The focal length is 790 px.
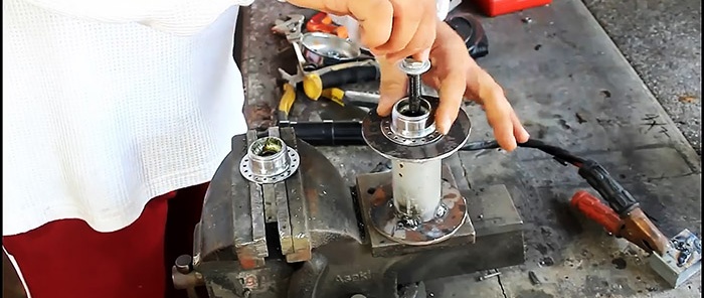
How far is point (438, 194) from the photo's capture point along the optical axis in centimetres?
69

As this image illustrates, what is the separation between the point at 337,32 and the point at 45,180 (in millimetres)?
444

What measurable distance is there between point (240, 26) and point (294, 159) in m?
0.60

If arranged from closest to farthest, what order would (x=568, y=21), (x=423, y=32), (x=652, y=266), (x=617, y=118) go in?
(x=423, y=32)
(x=652, y=266)
(x=617, y=118)
(x=568, y=21)

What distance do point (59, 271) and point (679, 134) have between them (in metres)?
0.70

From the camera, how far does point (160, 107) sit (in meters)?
0.77

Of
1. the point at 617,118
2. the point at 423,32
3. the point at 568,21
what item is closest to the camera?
the point at 423,32

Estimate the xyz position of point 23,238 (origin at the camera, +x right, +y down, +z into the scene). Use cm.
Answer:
(-34, 9, 81)

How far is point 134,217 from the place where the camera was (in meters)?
0.82

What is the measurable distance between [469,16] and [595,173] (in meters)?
0.37

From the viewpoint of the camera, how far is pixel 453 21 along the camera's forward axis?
1.07m

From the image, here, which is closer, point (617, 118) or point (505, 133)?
point (505, 133)

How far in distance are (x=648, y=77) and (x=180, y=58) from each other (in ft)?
1.95

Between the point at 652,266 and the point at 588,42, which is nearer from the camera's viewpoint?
the point at 652,266

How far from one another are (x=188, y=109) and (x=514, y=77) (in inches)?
17.2

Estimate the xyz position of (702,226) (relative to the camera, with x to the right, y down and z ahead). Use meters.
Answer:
(0.35, 0.08, 0.78)

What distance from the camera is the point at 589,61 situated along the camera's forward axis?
1027 mm

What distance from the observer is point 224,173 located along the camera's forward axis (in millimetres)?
697

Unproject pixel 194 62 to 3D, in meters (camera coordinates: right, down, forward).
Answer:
(-0.15, -0.08, 0.76)

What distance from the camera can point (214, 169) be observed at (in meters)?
0.84

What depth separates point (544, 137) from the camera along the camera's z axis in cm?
91

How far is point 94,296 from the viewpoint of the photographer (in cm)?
89

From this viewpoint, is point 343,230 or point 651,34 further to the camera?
point 651,34
